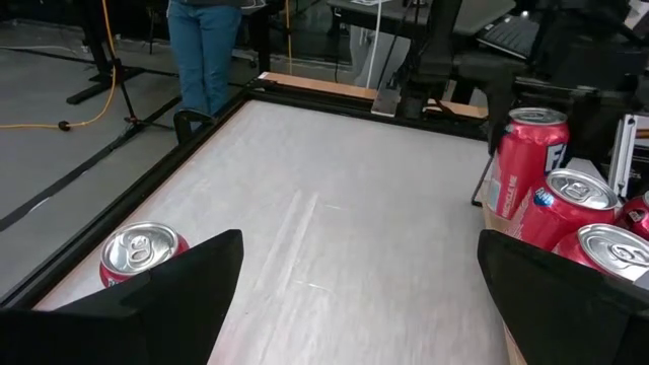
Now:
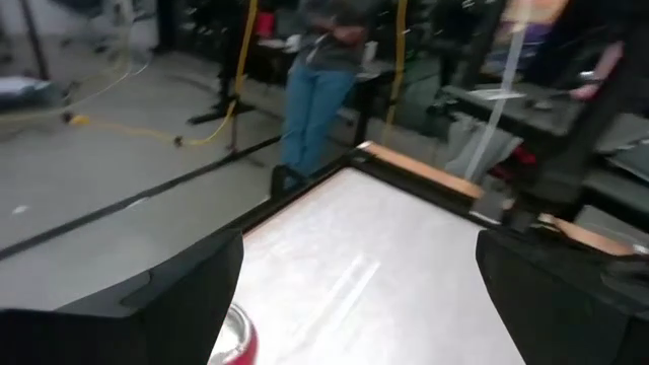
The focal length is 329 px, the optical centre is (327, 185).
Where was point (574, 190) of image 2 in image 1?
[448, 69]
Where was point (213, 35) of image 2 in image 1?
out of view
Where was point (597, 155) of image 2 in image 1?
[464, 37]
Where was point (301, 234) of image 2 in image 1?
[219, 169]
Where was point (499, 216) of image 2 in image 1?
[394, 109]
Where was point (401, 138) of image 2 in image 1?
[307, 68]
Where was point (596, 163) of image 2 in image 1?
[471, 46]
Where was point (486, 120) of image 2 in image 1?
[374, 28]
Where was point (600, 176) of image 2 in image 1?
[472, 57]
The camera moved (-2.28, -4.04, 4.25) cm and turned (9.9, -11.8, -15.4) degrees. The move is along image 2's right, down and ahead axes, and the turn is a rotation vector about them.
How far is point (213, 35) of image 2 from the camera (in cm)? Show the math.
In image 1: out of view, so can't triangulate
Depth ≈ 223.3 cm
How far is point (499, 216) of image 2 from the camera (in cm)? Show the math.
In image 1: (394, 109)
Lens distortion: small
Without the rotation = (394, 109) rotated by (-9.9, 11.8, 15.4) degrees = (477, 194)
Disparity in x = 477 - 499 = -22 px
Pixels from centre = 477 - 327 = 150 px
Depth = (focal length · move right - pixels from centre · move ahead) / disparity = (329 · (-2.28) - 150 · 4.25) / (-22) = (-750.12 - 637.5) / (-22) = -1387.62 / (-22) = 63.1 cm
